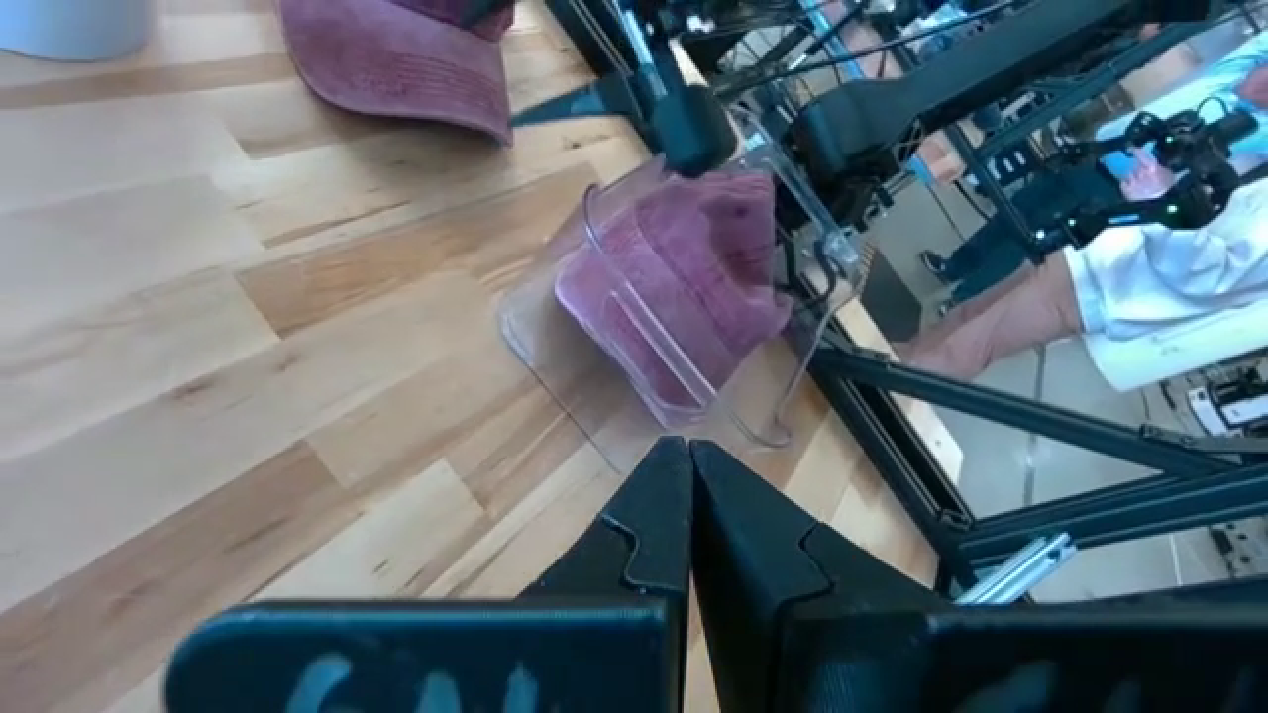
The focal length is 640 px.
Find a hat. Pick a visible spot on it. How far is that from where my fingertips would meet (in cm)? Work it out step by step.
Where the fingertips would meet: pixel (698, 475), depth ≈ 11.0 cm
Hat: pixel (389, 60), depth ≈ 37.6 cm
Forward = object depth - fingertip depth = 37.6 - 11.0 = 26.6 cm
Right of the fingertips ≈ -15.7 cm
Down from the fingertips ≈ -19.8 cm
Straight-line distance = sqrt(forward^2 + right^2 + down^2) = sqrt(26.6^2 + (-15.7)^2 + (-19.8)^2) = 36.7 cm
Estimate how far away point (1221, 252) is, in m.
1.435
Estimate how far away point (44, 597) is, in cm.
21.4
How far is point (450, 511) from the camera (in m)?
0.319
